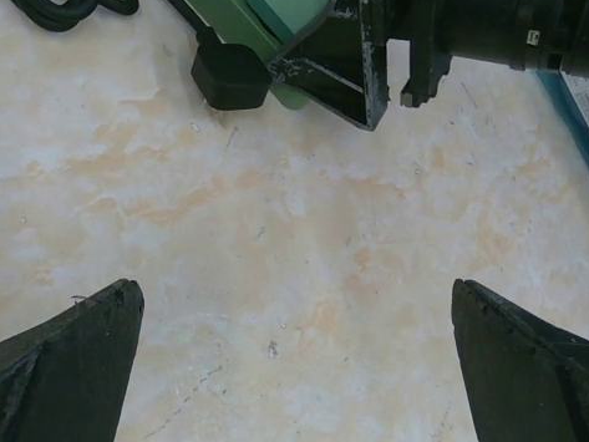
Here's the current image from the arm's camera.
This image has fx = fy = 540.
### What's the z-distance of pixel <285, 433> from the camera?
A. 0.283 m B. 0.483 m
A. 0.283 m

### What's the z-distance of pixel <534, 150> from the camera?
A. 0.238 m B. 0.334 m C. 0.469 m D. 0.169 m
C. 0.469 m

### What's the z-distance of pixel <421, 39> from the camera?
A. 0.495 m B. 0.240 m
B. 0.240 m

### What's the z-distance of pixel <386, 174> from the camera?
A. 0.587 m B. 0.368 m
B. 0.368 m

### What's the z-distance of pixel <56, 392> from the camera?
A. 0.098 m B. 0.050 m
A. 0.098 m

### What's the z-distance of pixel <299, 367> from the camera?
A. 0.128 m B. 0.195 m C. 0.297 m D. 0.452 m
C. 0.297 m

